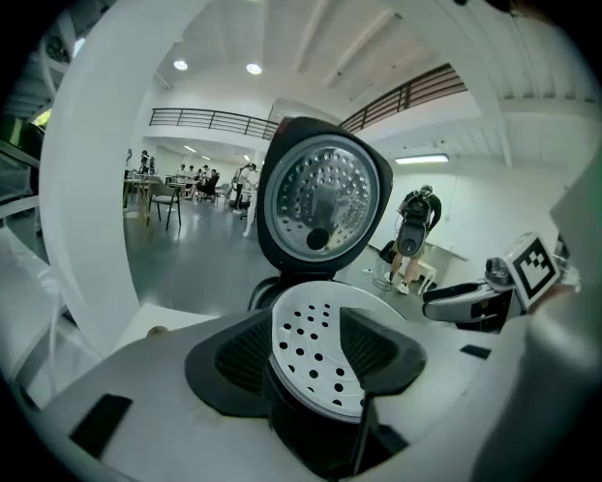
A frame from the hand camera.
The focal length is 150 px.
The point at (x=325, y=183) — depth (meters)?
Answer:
0.234 meters.
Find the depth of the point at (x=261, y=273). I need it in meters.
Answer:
1.611 meters.
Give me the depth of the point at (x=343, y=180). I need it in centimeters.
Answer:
24.1 centimeters.
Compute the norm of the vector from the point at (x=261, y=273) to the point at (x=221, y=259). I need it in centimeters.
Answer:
54.1 centimeters.
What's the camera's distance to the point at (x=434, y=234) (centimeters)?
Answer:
209.3 centimeters.
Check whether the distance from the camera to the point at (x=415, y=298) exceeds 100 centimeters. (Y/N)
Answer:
Y.
